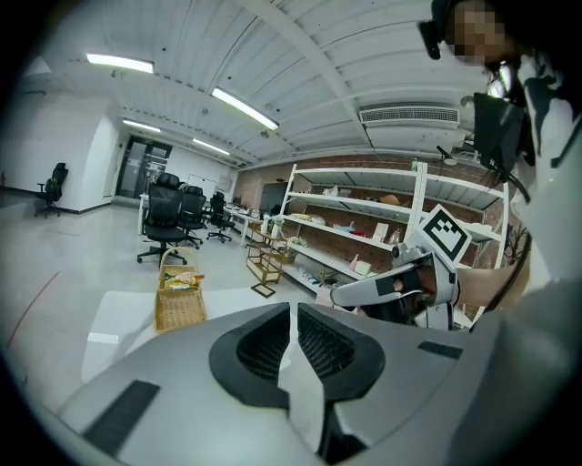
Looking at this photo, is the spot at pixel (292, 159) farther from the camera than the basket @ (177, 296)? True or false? True.
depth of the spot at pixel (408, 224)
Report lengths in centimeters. The spot at pixel (408, 224) sits about 112.7 cm away.
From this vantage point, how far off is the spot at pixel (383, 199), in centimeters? It's roughly 134.7 cm from the lens.
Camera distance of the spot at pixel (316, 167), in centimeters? Depth: 280.3 cm.
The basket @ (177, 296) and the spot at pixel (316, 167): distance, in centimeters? It's about 309.2 cm.
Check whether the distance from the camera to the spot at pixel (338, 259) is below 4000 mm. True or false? True.
